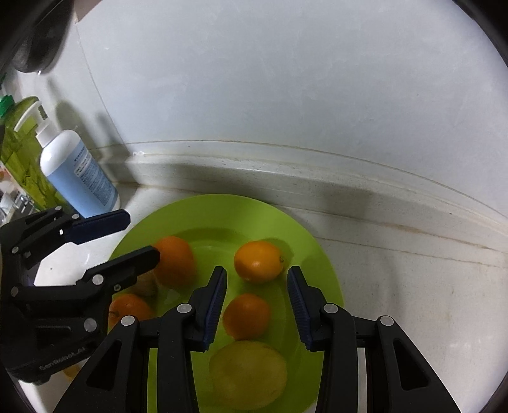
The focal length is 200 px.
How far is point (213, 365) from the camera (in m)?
0.09
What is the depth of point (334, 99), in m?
0.11
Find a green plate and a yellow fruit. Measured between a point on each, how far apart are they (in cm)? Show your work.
Green plate: pixel (216, 224), depth ≈ 17.8 cm
Yellow fruit: pixel (258, 260), depth ≈ 13.2 cm
Gap in the image plane ≈ 4.5 cm
Depth gap = 17.8 - 13.2 = 4.6 cm
Total distance = sqrt(gap in the image plane^2 + depth gap^2) = sqrt(4.5^2 + 4.6^2) = 6.4 cm
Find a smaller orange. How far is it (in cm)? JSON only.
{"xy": [246, 319], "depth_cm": 11.4}
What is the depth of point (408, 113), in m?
0.09
